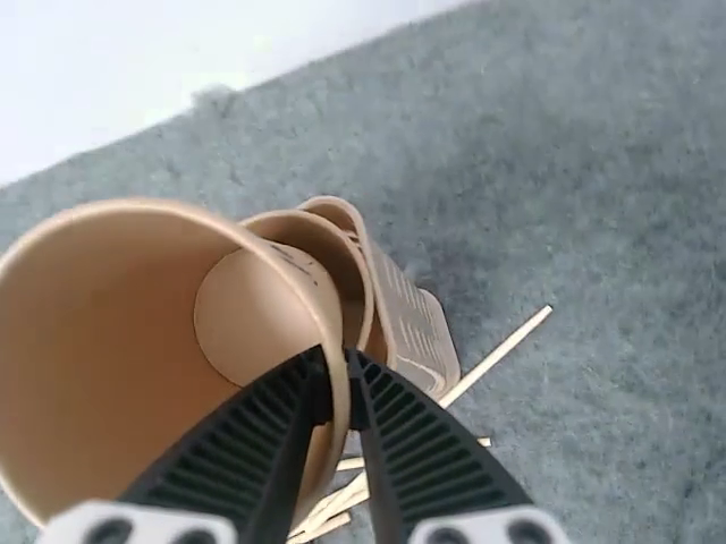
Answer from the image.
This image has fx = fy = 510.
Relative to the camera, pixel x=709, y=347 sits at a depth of 27.0 cm.
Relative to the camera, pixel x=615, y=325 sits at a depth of 28.7 cm.
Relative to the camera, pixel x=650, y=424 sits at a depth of 27.1 cm.
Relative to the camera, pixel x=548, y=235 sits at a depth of 31.1 cm.
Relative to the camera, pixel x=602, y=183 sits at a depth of 30.9 cm.
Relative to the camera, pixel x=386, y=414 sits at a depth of 10.2 cm.
